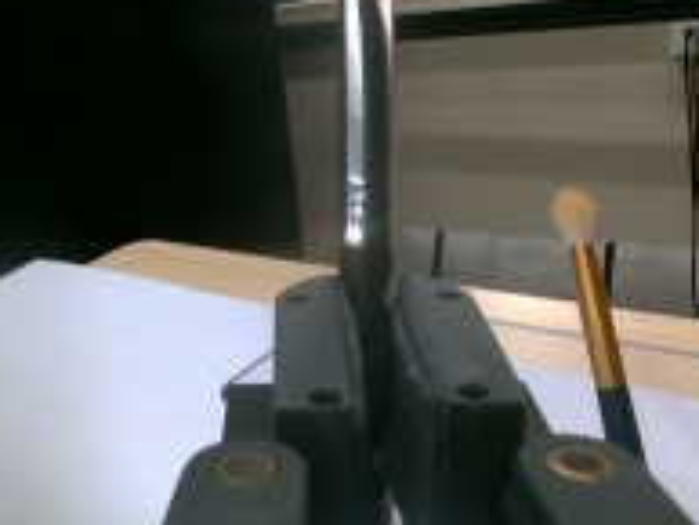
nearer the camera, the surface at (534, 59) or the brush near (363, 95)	The brush near (363, 95)
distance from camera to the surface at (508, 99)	1.54 m
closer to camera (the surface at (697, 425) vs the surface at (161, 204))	The surface at (697, 425)
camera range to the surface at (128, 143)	1.58 m
